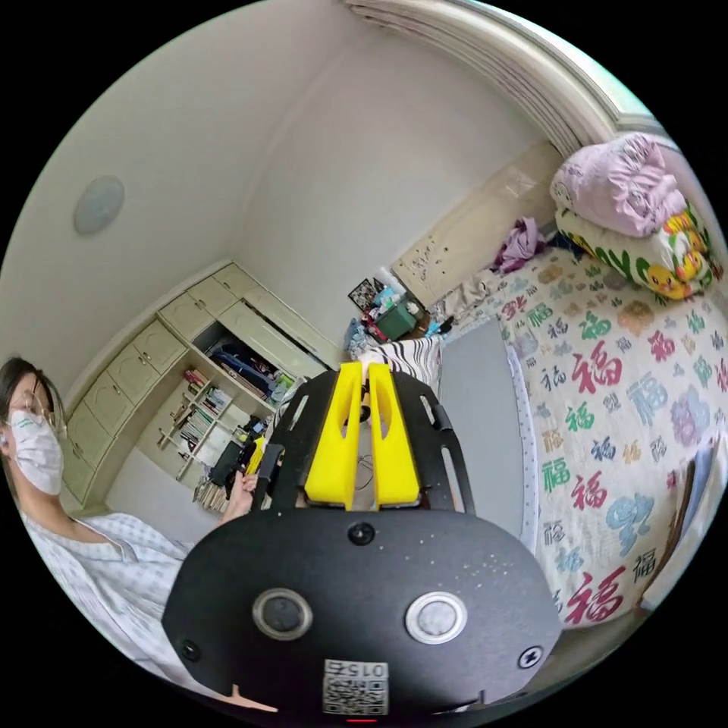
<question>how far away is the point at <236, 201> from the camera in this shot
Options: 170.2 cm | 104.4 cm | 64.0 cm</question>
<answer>170.2 cm</answer>
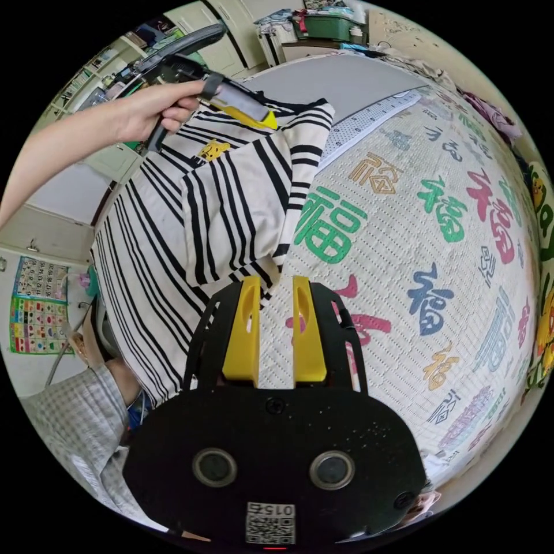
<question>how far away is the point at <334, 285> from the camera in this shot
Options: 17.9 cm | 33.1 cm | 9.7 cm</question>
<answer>17.9 cm</answer>
